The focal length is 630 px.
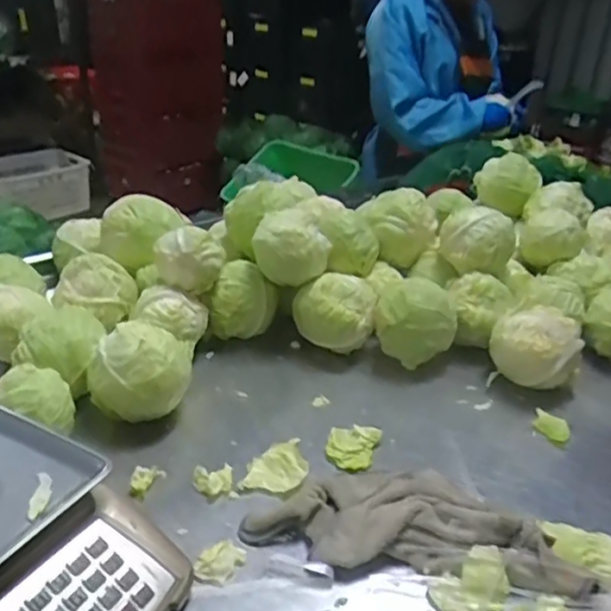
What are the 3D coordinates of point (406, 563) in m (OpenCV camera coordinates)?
(0.100, 0.257, 0.625)

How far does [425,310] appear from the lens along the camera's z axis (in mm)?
912

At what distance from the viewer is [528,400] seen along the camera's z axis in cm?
90.2

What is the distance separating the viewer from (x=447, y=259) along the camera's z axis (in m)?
1.090

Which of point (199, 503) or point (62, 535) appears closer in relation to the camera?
point (62, 535)

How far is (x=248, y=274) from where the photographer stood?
3.227ft

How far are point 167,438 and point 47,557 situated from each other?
254mm

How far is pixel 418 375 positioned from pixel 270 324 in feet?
0.830

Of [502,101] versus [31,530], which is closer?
[31,530]

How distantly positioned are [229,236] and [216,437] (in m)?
0.423

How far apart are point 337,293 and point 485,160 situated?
0.622 m

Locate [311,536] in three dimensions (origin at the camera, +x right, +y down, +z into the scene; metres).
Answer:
(0.006, 0.242, 0.658)

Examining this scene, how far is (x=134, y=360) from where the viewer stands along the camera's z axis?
0.759 meters

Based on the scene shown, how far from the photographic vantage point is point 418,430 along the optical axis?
0.833 m

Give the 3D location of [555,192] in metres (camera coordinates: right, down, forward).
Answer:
(0.456, -0.207, 1.146)

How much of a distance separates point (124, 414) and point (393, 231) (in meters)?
0.534

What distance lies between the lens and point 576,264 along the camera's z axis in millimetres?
1112

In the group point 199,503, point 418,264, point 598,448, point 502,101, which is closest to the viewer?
point 199,503

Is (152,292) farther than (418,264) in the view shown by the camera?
No

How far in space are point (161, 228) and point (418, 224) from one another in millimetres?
436

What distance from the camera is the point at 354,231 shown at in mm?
995

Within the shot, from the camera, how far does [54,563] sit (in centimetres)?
53.7

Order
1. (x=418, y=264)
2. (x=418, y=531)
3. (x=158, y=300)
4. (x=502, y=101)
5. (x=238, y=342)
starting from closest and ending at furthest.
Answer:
1. (x=418, y=531)
2. (x=158, y=300)
3. (x=238, y=342)
4. (x=418, y=264)
5. (x=502, y=101)
